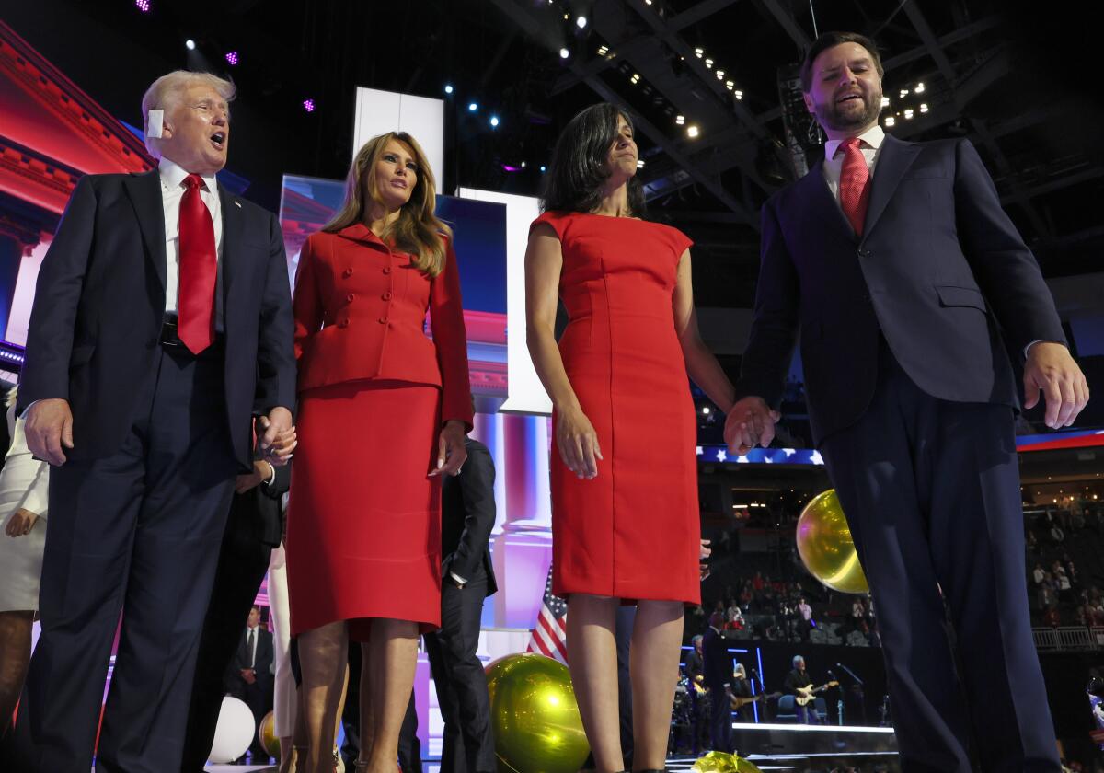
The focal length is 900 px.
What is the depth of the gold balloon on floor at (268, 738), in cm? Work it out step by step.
Edges: (268, 712), (277, 759)
Physical size ≈ 33.6 cm
Apparent size = √((277 − 268)² + (759 − 712)²) = 48 px
Depth = focal length × physical size / apparent size = 900 × 33.6 / 48 = 630.0 cm
